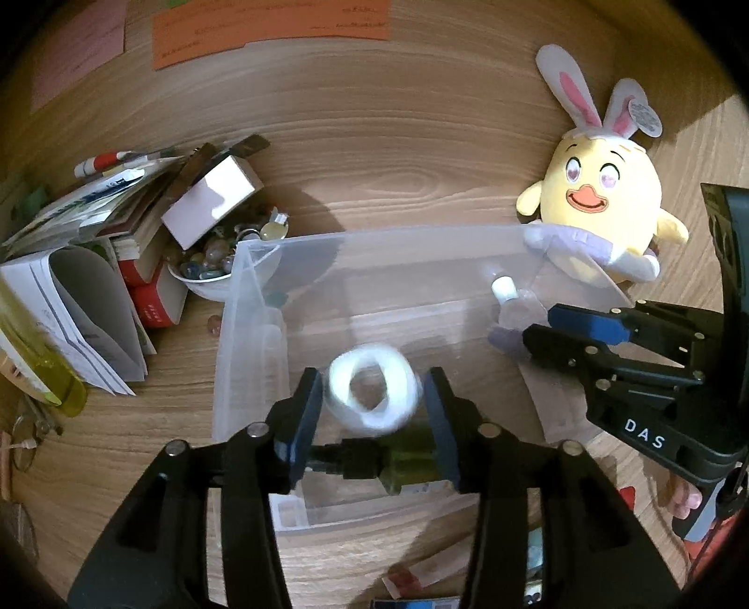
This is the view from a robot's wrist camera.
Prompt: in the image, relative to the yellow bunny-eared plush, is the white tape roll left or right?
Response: left

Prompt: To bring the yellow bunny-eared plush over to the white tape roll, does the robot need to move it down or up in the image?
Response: down

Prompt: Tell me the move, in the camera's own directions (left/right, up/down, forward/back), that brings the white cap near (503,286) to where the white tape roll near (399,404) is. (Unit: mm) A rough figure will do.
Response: 100 left, 52 down, 124 back

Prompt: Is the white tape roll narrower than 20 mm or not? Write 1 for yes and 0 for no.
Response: 0

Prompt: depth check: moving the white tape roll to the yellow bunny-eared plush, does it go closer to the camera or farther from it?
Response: farther

